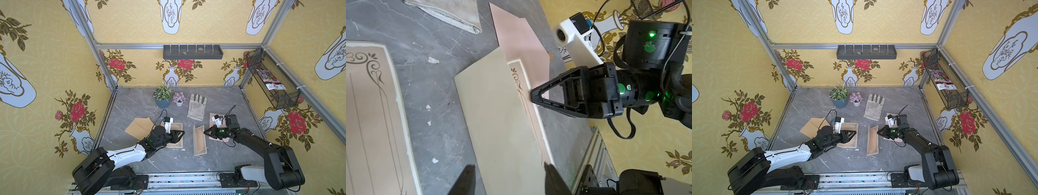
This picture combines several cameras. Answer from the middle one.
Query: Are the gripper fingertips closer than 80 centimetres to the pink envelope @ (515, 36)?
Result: Yes
